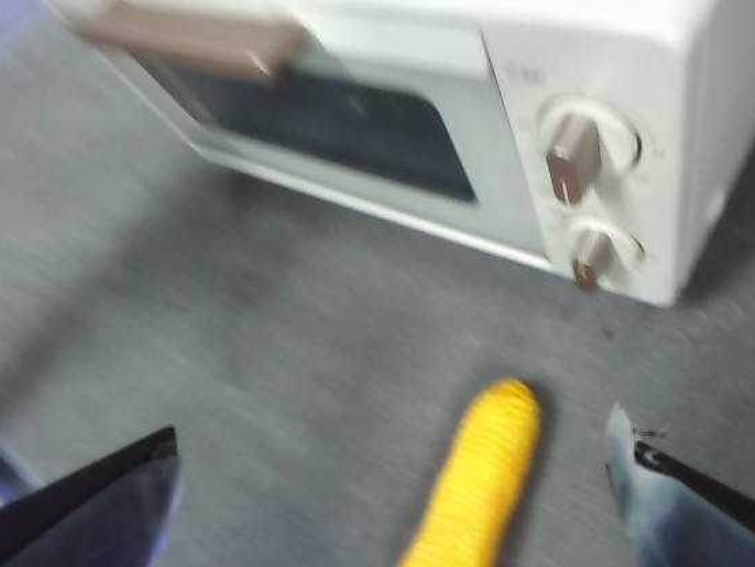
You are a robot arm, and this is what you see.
The corn at (x=478, y=499) sits 30.4 centimeters from the camera.
The off-center distance of the corn at (x=478, y=499) from the gripper centerline is 3.9 centimeters to the right.
Per the wrist feed, pointing the jaws at the corn at (x=478, y=499) needs a move down.
